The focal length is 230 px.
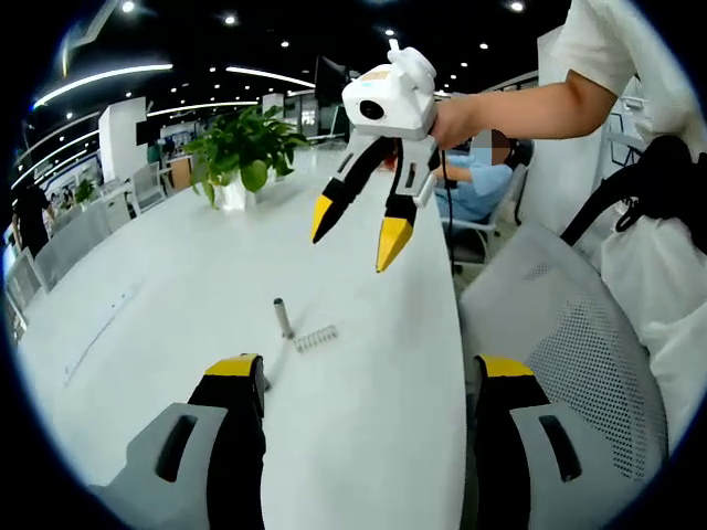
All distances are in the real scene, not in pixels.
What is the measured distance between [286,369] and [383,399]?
0.357ft

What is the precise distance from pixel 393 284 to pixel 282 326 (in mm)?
181

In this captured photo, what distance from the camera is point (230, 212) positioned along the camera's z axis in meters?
0.600

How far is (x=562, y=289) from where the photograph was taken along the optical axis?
0.172 metres

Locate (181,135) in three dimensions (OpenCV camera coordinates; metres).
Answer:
(-4.624, -3.150, 3.958)

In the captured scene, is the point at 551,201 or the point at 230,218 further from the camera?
the point at 551,201

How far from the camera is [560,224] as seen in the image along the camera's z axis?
177.7 centimetres

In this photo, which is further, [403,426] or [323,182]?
[323,182]

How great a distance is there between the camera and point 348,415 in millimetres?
186

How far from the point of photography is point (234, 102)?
447.4 centimetres

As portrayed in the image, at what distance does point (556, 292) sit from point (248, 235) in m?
0.555

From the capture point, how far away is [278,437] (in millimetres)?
158

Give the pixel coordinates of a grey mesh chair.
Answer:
[574,332]

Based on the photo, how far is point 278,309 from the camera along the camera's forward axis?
0.234 meters

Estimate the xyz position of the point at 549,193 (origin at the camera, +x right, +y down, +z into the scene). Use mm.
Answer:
(2047, -715, 1888)

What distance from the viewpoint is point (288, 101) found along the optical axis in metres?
4.851

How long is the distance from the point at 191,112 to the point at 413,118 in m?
6.921

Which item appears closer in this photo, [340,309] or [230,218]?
[340,309]
